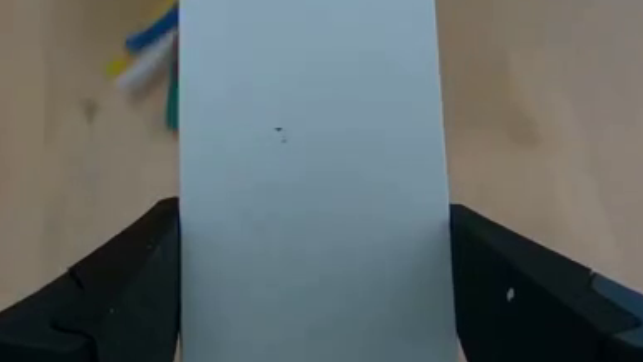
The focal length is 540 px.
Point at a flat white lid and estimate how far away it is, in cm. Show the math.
Pixel: (303, 85)
Edges: (181, 135), (443, 133)
Size in pixels = √((443 - 181)² + (135 - 133)²) = 262 px
Real size ≈ 5.1 cm
Depth = focal length × real size / size in pixels = 540 × 5.1 / 262 = 10.5 cm
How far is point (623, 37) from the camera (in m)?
0.193
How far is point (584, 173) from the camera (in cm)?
17.5
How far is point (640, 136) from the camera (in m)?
0.179
